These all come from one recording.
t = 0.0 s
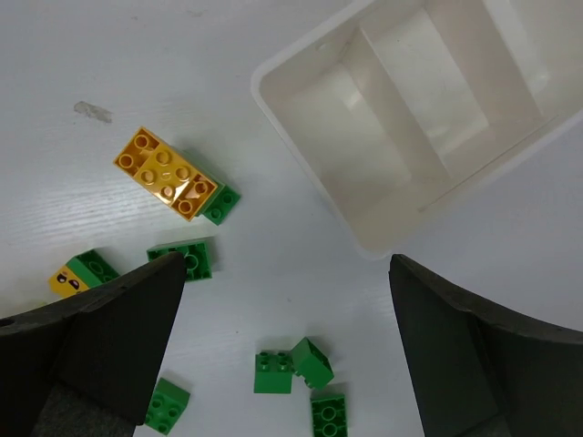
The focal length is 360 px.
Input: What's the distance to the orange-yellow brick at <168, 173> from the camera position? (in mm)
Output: Roughly 238 mm
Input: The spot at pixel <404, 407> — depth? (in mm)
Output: Roughly 347 mm
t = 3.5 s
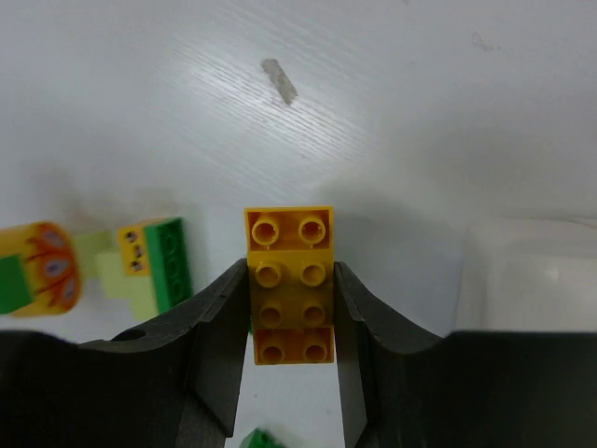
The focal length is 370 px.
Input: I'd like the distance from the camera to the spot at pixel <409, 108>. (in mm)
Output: Roughly 212 mm
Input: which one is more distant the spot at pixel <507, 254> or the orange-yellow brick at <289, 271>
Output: The spot at pixel <507, 254>
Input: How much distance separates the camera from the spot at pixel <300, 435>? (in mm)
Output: Roughly 271 mm
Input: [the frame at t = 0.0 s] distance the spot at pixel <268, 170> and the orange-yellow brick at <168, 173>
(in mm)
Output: Roughly 95 mm
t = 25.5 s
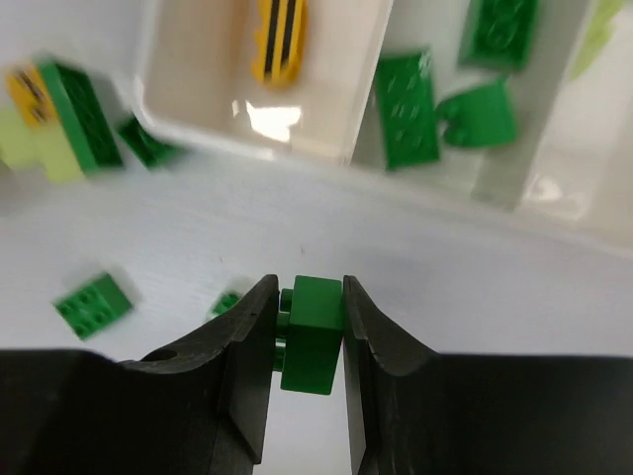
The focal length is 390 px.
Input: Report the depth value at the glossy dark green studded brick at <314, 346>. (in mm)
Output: Roughly 133 mm
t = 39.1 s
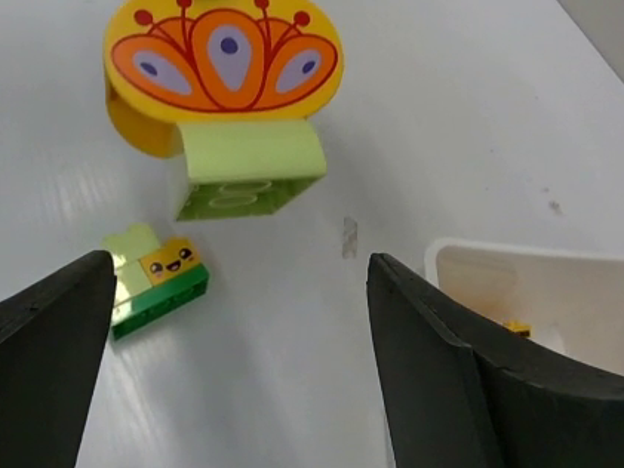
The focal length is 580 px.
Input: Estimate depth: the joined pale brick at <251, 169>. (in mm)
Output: Roughly 126 mm
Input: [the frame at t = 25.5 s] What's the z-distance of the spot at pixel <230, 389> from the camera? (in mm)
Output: Roughly 71 mm
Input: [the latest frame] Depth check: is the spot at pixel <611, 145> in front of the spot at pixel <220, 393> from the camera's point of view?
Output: No
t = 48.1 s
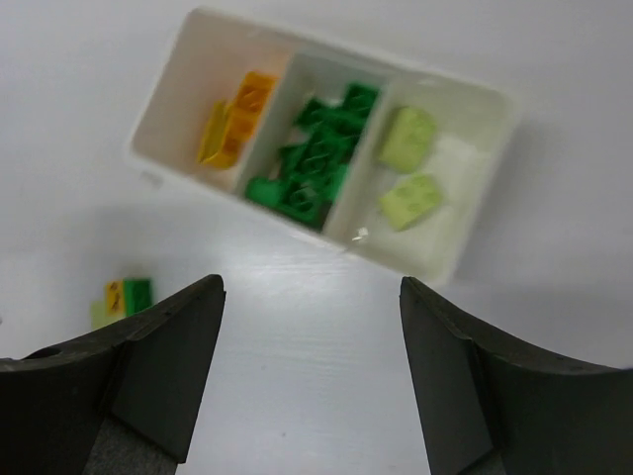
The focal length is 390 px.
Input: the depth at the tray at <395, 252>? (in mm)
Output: Roughly 341 mm
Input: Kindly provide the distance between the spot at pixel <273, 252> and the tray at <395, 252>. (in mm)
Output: Roughly 115 mm
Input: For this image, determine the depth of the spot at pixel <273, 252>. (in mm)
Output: Roughly 369 mm
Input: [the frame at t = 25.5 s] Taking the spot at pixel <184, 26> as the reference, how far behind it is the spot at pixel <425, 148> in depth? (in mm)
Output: Roughly 67 mm
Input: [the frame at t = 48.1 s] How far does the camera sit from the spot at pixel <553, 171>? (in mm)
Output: Roughly 322 mm
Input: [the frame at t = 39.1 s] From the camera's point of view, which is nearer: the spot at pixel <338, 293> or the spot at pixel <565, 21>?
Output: The spot at pixel <338, 293>
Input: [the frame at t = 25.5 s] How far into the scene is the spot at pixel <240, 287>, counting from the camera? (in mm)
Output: Roughly 263 mm
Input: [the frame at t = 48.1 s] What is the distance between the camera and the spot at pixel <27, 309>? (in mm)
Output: Roughly 425 mm
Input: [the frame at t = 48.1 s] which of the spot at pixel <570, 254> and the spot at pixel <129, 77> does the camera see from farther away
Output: The spot at pixel <129, 77>
